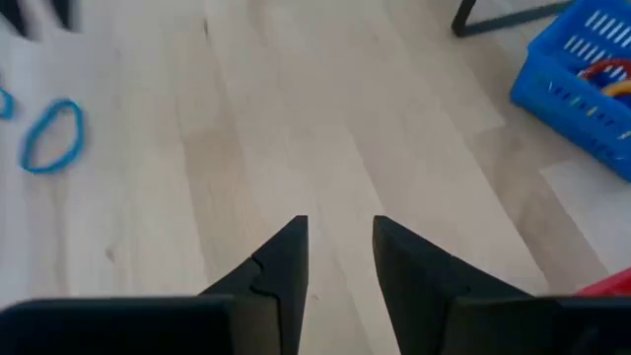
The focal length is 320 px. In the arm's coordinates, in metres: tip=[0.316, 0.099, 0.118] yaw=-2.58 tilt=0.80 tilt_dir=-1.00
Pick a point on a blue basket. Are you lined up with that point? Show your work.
Blue basket: pixel (583, 84)
Where the gripper would land, going straight down: (330, 282)
Offset right in the picture ~ 0.189 m
Offset up in the picture ~ 0.135 m
Picture right, in the arm's axes = (cos(yaw), sin(yaw)) = (cos(-2.58), sin(-2.58)) = (-0.846, -0.533)
Picture up, in the arm's axes = (-sin(yaw), cos(yaw)) = (0.533, -0.846)
Move = offset right * picture right + offset up * picture up = 0.189 * (-0.846, -0.533) + 0.135 * (0.533, -0.846) = (-0.088, -0.215) m
Goal = tip + move = (0.316, 0.099) + (-0.088, -0.215) = (0.228, -0.116) m
Distance to move = sqrt((-0.088)**2 + (-0.215)**2) = 0.232 m
Lined up (within 0.02 m)? 0.232 >= 0.02, so no
